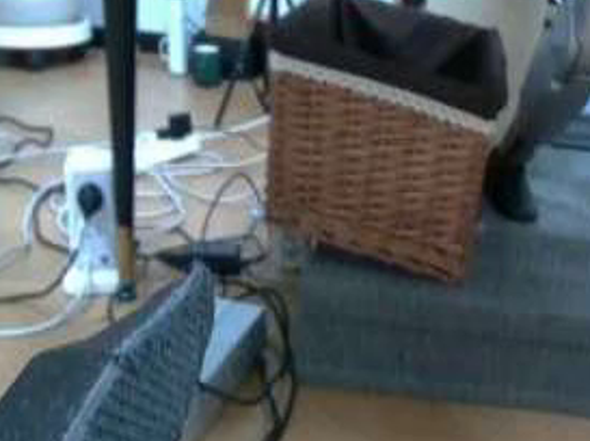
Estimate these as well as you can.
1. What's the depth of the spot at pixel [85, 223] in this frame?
The spot at pixel [85, 223] sits about 116.8 centimeters away.
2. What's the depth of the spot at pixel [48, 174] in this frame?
The spot at pixel [48, 174] sits about 163.9 centimeters away.
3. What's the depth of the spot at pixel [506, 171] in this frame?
The spot at pixel [506, 171] sits about 119.2 centimeters away.
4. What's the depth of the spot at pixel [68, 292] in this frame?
The spot at pixel [68, 292] sits about 118.8 centimeters away.
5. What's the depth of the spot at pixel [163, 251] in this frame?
The spot at pixel [163, 251] sits about 127.4 centimeters away.
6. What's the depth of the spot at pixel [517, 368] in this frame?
The spot at pixel [517, 368] sits about 90.2 centimeters away.
